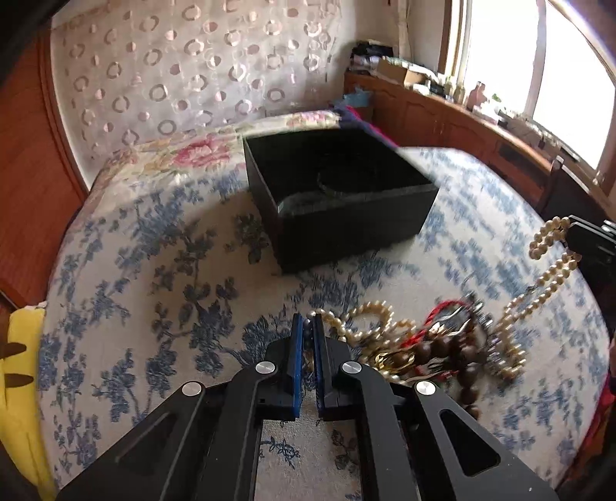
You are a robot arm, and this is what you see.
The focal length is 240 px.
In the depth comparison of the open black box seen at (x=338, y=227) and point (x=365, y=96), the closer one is the open black box seen at (x=338, y=227).
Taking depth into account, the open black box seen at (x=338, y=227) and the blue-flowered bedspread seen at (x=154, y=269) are 15 centimeters apart.
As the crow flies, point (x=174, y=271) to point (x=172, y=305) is 3 centimeters.
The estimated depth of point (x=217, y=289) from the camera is 16 centimeters.
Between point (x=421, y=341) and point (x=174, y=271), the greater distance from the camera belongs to point (x=174, y=271).
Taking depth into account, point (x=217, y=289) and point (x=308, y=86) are 211 centimeters apart.
